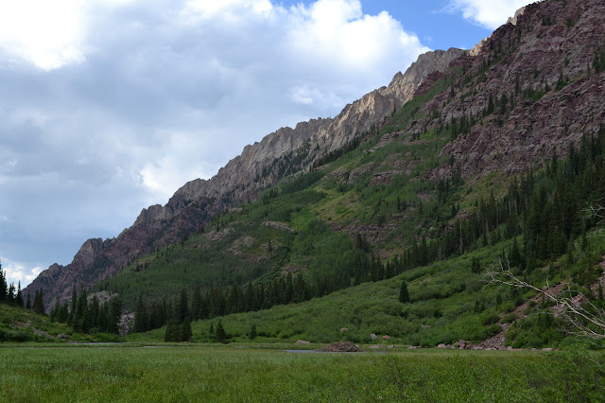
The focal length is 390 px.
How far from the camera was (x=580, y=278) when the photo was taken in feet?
196

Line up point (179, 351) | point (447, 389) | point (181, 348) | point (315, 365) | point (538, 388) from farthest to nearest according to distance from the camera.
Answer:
point (181, 348) > point (179, 351) > point (315, 365) > point (538, 388) > point (447, 389)

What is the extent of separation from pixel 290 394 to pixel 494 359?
2075cm

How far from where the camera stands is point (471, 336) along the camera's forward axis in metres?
65.4

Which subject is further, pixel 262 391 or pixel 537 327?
pixel 537 327

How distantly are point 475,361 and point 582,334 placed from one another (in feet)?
51.5

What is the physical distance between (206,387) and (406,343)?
207ft

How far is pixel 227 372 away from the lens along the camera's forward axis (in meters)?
24.9

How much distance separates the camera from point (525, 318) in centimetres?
5856

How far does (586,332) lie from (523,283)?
235 centimetres

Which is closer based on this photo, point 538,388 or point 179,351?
point 538,388

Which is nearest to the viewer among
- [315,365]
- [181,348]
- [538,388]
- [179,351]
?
[538,388]

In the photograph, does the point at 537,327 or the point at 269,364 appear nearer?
the point at 269,364

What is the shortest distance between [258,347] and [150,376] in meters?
49.5

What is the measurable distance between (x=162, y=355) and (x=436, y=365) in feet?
82.7

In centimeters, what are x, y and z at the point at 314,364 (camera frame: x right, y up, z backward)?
(91, -1260, -2998)

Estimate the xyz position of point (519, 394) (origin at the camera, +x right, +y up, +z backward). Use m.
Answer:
(7.28, -6.49, -13.02)

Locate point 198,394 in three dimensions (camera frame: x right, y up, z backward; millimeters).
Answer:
(-4838, -8954, -17969)

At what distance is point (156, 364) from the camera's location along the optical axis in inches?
1078

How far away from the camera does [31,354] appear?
3080 cm

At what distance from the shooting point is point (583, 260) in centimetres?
6562

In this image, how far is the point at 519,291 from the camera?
67.9 meters

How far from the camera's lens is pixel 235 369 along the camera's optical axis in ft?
88.5
